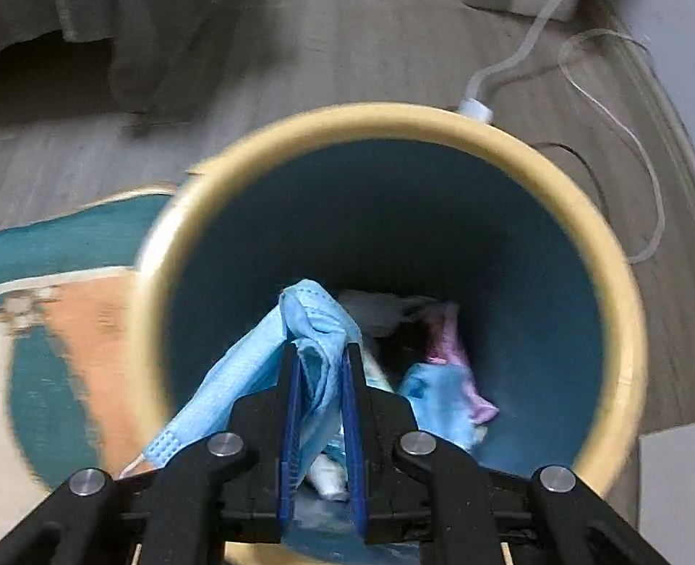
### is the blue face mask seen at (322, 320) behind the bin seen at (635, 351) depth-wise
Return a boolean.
False

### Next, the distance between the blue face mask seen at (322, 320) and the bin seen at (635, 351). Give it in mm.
About 160 millimeters.

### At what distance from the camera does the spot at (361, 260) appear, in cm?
About 35.2 centimeters.

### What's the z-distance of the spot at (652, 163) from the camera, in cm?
About 55.6 centimeters.

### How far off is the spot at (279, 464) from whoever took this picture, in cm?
About 8.1 centimeters.

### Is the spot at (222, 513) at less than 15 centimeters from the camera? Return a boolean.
True

